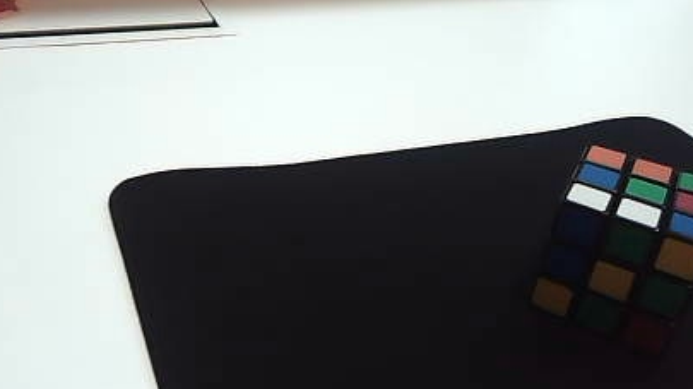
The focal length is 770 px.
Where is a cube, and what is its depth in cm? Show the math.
Location: (632, 244)
Edge pixels: (593, 330), (663, 163)
Span in the image = sqrt((663 - 593)**2 + (330 - 163)**2) = 181 px
Physical span ~ 7.9 cm
Distance = focal length * physical span / span in the image = 770 * 7.9 / 181 = 33.6 cm
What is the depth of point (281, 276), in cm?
34.9
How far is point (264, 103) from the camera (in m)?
0.499
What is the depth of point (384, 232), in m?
0.384
